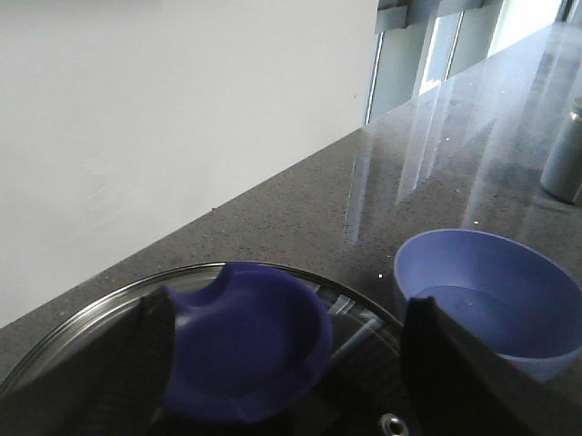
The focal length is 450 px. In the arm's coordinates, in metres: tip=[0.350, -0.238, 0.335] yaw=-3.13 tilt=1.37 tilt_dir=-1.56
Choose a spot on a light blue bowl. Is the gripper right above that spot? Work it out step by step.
Light blue bowl: at (502, 290)
Going straight down, the gripper lands at: (285, 382)
Error right in the image ≈ 0.206 m
Error up in the image ≈ 0.226 m
Image right, in the arm's axes = (cos(yaw), sin(yaw)) = (cos(-3.13), sin(-3.13)) = (-1.000, -0.012)
Image up, in the arm's axes = (-sin(yaw), cos(yaw)) = (0.012, -1.000)
Move = error right · image right + error up · image up = 0.206 · (-1.000, -0.012) + 0.226 · (0.012, -1.000) = (-0.203, -0.228) m
New position = tip + move = (0.350, -0.238) + (-0.203, -0.228) = (0.147, -0.466) m
Distance to move = √((-0.203)² + (-0.228)²) = 0.305 m
Lined up (within 0.02 m)? 0.305 ≥ 0.02, so no
